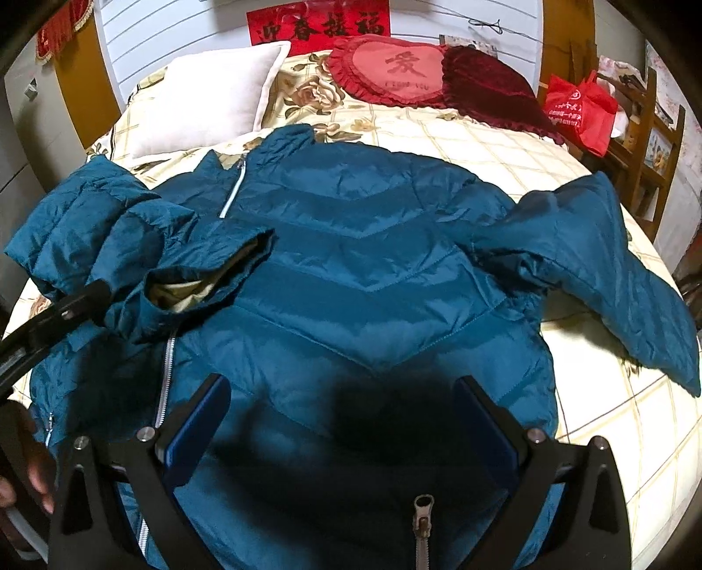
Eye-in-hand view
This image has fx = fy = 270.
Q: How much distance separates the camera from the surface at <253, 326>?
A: ~17.6cm.
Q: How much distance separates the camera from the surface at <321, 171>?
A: ~27.9cm.
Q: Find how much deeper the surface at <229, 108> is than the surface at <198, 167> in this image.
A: ~15.0cm.
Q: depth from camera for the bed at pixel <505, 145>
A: ~39.5cm.
